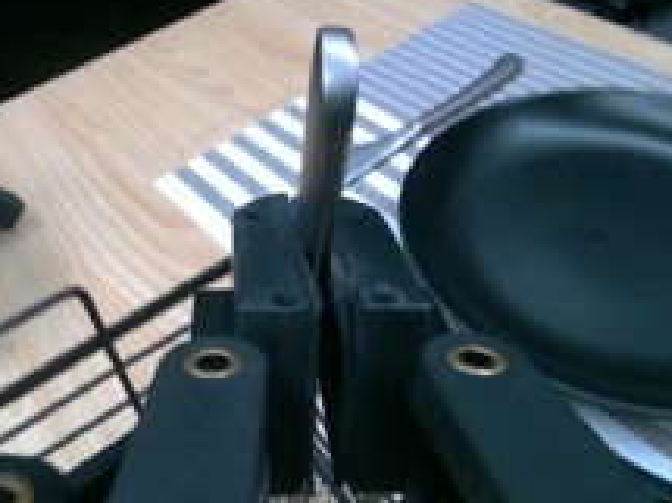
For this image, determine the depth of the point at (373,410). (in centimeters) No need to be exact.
Maybe 8 centimetres.
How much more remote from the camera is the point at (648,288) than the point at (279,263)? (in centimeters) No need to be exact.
The gap is 25 centimetres.
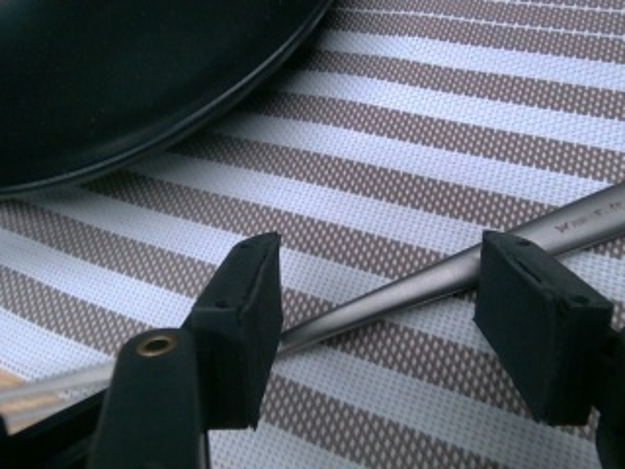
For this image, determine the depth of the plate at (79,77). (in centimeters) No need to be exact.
Maybe 17 centimetres.
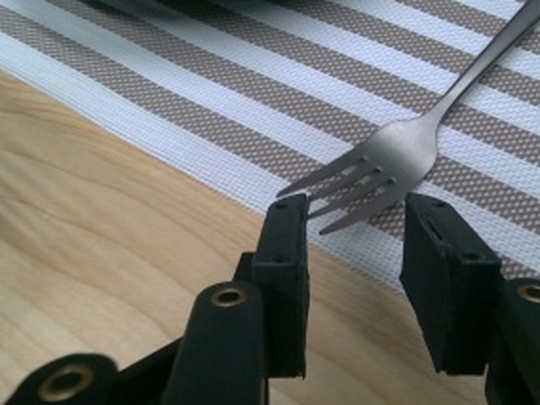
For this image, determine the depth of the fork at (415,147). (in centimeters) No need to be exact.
Maybe 13 centimetres.
